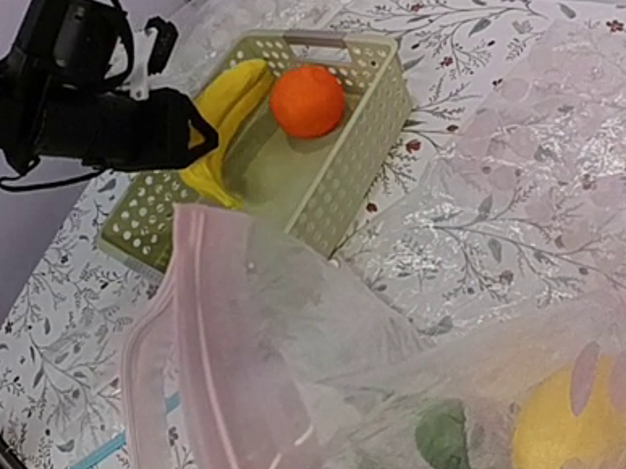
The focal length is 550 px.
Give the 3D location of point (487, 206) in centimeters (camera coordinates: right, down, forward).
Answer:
(14.8, -2.3, 45.2)

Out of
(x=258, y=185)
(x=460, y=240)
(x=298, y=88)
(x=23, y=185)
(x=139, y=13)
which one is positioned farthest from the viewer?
(x=139, y=13)

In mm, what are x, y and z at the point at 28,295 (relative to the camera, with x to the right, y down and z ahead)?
(-374, 83, 659)

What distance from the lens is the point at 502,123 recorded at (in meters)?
0.484

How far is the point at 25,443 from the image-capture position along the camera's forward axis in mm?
530

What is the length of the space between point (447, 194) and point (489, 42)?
0.629 ft

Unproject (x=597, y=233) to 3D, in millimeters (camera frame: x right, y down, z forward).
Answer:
(225, 0, 397)

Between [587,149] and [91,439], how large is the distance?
1.770 ft

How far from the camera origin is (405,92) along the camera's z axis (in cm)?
51.7

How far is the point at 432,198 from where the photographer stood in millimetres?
480

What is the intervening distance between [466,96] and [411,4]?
7.05 inches

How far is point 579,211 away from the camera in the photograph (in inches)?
16.28

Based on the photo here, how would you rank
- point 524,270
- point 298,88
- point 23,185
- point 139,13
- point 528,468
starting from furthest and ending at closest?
point 139,13, point 23,185, point 298,88, point 524,270, point 528,468

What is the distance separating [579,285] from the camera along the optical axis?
0.385 meters

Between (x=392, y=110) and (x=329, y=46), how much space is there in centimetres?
9.6

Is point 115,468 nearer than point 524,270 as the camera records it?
No

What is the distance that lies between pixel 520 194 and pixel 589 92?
0.128 metres

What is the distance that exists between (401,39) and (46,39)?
40.2 centimetres

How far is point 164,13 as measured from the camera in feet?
2.707

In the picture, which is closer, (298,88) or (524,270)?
(524,270)

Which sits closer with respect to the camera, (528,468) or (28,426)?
(528,468)

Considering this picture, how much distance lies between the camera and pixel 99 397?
1.711 feet

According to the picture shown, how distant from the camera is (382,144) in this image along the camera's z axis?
1.671ft
